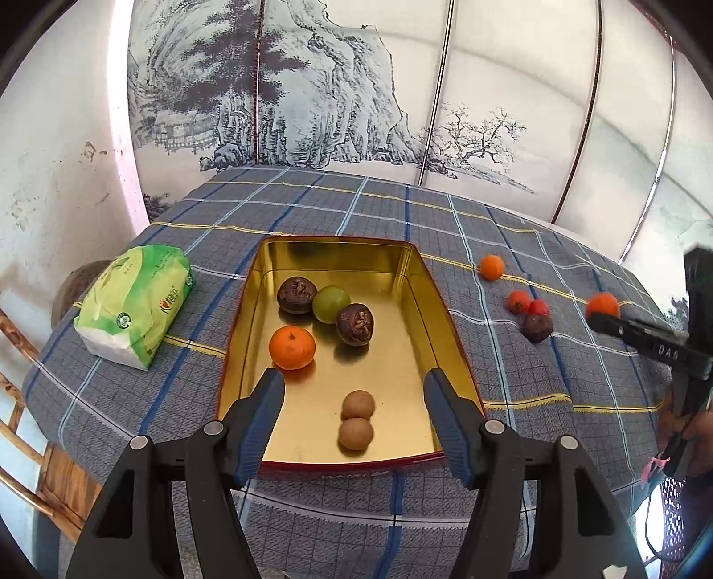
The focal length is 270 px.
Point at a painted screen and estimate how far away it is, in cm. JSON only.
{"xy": [357, 89], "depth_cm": 56.7}
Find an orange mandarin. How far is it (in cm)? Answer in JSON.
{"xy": [292, 348], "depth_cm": 21.1}
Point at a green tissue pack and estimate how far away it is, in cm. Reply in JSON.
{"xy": [134, 303], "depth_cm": 19.5}
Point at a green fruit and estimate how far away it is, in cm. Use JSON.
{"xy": [331, 304], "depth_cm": 25.1}
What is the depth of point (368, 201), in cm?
51.4
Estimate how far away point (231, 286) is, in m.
0.297
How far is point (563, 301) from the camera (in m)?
0.352
